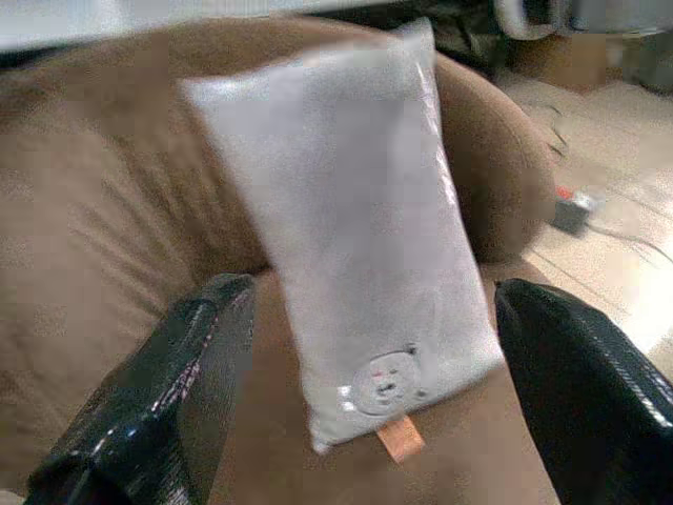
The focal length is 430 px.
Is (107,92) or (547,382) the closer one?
(547,382)

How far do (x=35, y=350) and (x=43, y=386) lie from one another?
0.114 ft

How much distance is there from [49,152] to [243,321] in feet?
1.704

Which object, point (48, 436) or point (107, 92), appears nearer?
point (48, 436)

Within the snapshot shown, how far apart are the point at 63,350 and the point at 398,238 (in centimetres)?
35.6

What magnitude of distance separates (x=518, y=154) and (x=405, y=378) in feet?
1.372

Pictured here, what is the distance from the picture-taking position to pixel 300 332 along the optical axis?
476 millimetres

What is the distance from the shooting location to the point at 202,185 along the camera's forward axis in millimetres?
611

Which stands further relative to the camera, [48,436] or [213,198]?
[213,198]

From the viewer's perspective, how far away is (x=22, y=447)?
404 mm

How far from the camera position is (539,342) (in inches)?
3.28

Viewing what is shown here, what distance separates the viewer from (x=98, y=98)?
0.542 m

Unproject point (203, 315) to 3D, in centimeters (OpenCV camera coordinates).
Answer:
(-2.4, 1.1, 7.5)

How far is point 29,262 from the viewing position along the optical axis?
42.2cm

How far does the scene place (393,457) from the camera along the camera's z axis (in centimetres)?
50.0

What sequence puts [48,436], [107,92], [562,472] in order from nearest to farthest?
[562,472]
[48,436]
[107,92]

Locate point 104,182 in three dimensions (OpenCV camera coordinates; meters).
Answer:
(-0.291, -0.087, 0.521)

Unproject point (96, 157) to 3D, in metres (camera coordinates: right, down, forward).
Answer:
(-0.301, -0.118, 0.521)

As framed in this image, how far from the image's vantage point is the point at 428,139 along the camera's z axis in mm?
453

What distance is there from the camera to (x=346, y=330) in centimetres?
46.8

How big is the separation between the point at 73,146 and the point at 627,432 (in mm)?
593

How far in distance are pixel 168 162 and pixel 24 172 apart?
6.56 inches

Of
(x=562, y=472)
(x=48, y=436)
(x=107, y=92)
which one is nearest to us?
(x=562, y=472)
